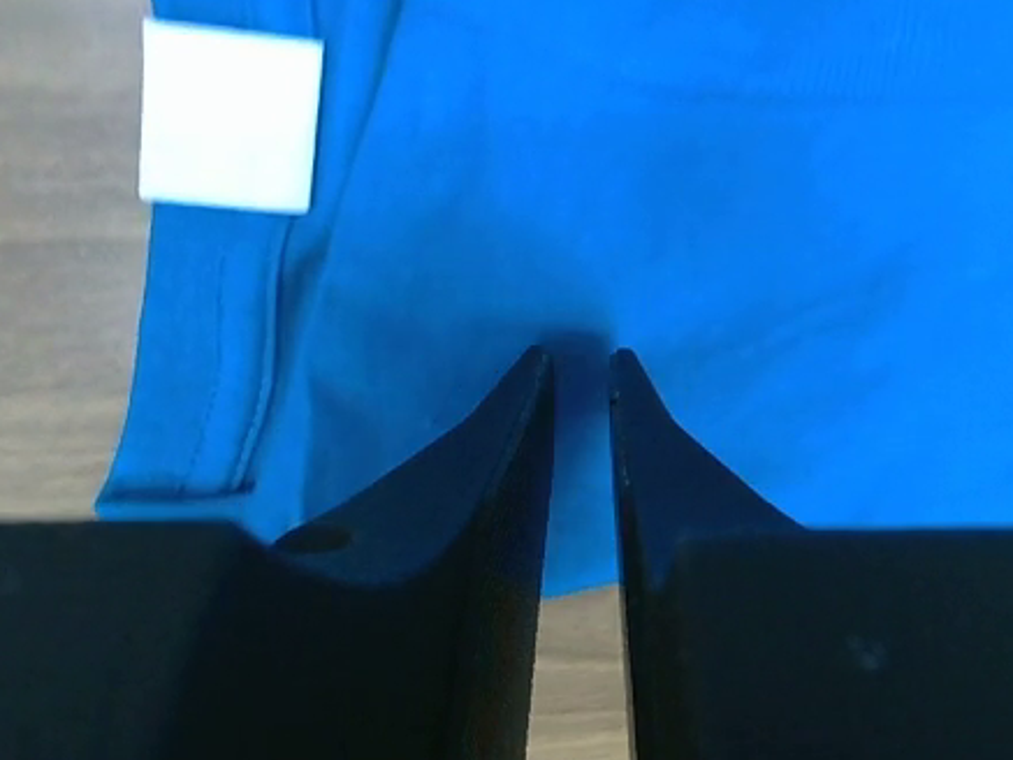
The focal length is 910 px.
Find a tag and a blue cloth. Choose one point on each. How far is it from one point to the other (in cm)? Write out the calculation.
Tag: pixel (230, 98), depth ≈ 13.2 cm
Blue cloth: pixel (870, 59), depth ≈ 14.3 cm
Offset across the image ≈ 9.7 cm
Depth offset = 14.3 − 13.2 = 1.1 cm
Distance = √(offset across the image² + depth offset²) = √(9.7² + 1.1²) = 9.8 cm
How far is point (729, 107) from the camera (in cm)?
14.3
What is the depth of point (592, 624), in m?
0.179
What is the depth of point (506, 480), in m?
0.092
